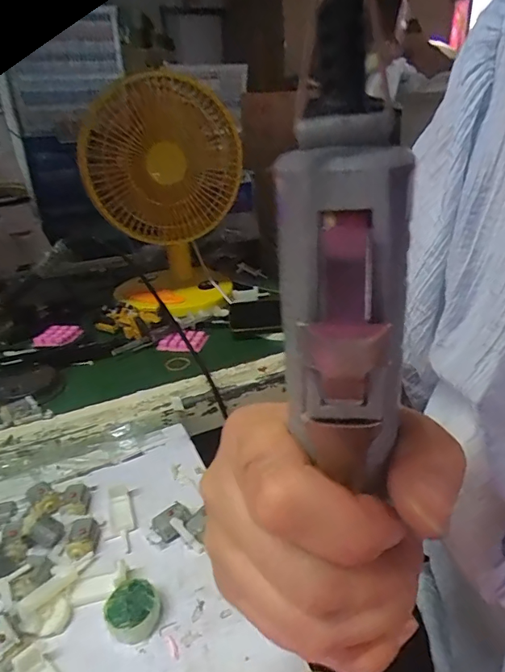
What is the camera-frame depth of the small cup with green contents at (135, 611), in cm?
29.1
